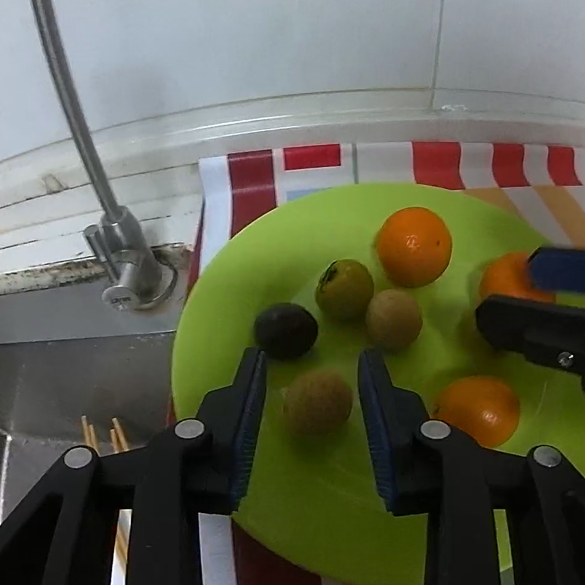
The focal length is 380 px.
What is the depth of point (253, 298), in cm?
18.4
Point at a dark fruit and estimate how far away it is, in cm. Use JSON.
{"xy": [286, 332], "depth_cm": 15.6}
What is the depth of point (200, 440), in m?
0.07
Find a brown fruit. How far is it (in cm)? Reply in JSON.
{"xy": [393, 320], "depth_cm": 16.0}
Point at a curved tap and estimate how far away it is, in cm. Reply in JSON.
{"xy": [52, 49], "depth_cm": 11.3}
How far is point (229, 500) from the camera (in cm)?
6.5
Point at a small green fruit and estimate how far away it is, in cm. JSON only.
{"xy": [344, 289], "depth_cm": 17.0}
